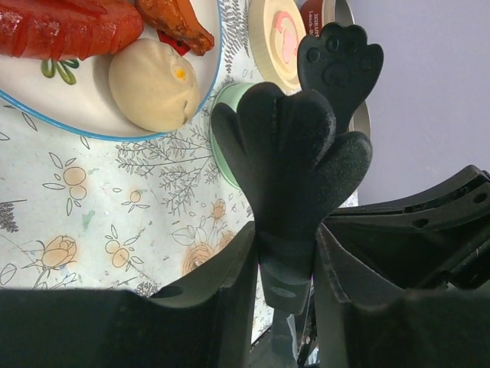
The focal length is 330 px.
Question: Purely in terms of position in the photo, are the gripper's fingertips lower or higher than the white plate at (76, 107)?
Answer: lower

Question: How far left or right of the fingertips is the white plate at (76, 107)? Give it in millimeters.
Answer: left 119 millimeters

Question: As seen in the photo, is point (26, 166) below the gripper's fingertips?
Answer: no

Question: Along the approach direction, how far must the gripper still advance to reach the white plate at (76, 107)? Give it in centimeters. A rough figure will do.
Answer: 7 centimeters

